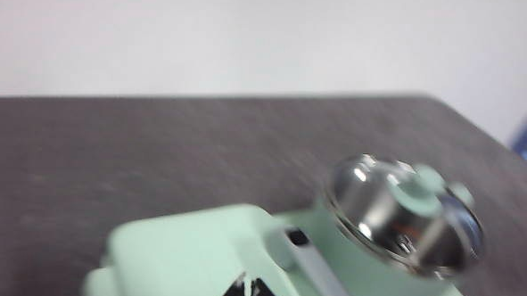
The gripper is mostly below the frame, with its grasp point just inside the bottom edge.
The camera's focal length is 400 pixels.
Input: Teleop check — nudging the hand 8.7 centimeters forward, would it still be short of the chrome handle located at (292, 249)? Return JSON.
Output: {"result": true}
Input: Does the chrome handle appear on the left or right relative to the tool tip? Return JSON.
Output: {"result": "right"}
Input: The lid: left or right of the hand? Return JSON.
Output: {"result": "right"}
